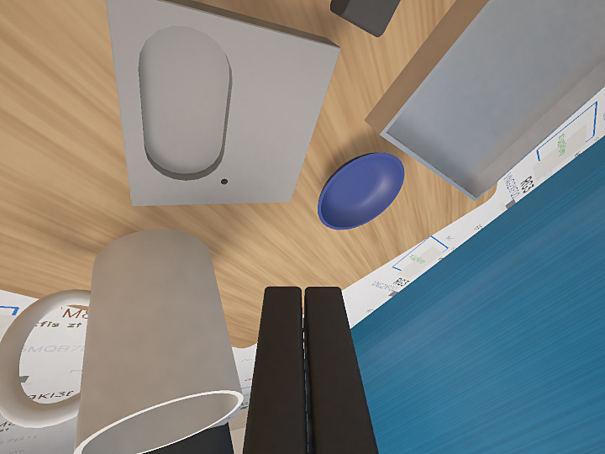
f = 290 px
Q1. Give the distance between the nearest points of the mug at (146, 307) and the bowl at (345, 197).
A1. 9.3 cm.

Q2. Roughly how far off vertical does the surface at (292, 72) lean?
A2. 90°.

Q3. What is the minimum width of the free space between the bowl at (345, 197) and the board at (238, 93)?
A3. 2.4 cm.

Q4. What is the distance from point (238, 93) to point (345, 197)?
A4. 13.5 cm.

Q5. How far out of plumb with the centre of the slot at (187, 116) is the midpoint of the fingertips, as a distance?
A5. 2.3 cm.

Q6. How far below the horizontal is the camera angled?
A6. 38°.

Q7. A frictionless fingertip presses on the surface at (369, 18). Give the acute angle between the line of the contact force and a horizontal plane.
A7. 88°.

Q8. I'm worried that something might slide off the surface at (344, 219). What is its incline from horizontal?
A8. 48°.

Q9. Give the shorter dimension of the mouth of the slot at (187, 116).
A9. 3.9 cm.

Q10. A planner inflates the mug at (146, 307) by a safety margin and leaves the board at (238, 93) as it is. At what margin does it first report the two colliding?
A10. 3.7 cm.

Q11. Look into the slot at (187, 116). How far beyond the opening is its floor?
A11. 0.7 cm.

